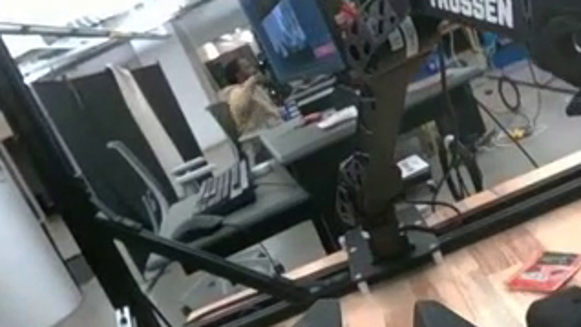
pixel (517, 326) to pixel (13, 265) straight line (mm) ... 3962
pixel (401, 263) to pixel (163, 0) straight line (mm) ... 4510
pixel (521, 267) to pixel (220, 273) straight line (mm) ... 389
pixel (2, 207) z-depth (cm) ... 392
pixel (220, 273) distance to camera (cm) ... 80
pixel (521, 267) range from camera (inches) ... 26
